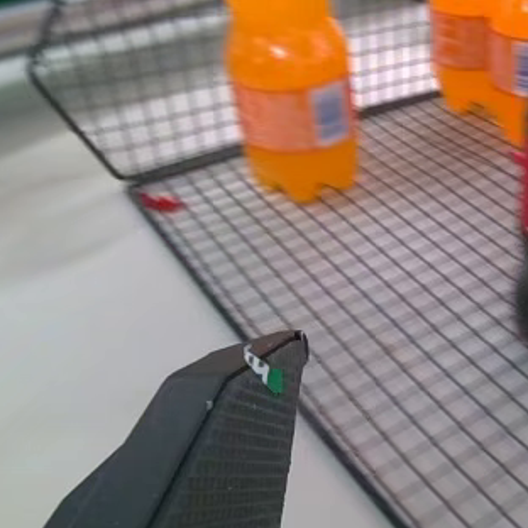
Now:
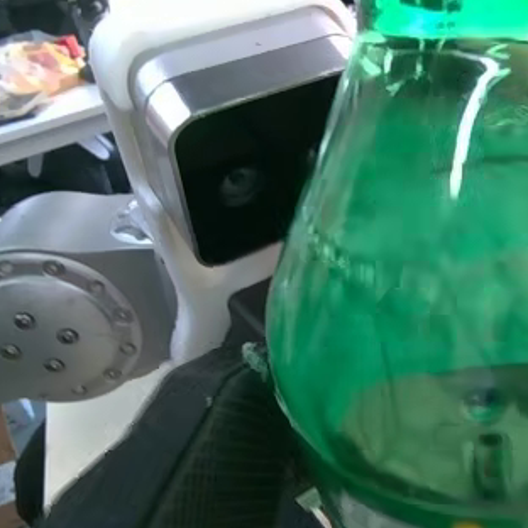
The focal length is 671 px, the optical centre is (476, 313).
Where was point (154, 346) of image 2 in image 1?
out of view
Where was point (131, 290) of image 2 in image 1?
out of view
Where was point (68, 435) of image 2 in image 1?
out of view
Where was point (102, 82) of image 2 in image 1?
out of view
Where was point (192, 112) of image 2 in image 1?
out of view
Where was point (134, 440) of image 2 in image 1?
on the gripper
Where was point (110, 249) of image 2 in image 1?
out of view
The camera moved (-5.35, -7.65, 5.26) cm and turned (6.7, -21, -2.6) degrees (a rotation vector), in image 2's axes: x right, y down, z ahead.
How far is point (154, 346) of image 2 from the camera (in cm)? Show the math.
Same point in image 1: out of view, so can't triangulate
Estimated depth ≈ 20.2 cm
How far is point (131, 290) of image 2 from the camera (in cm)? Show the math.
Same point in image 1: out of view, so can't triangulate
Estimated depth ≈ 18.9 cm
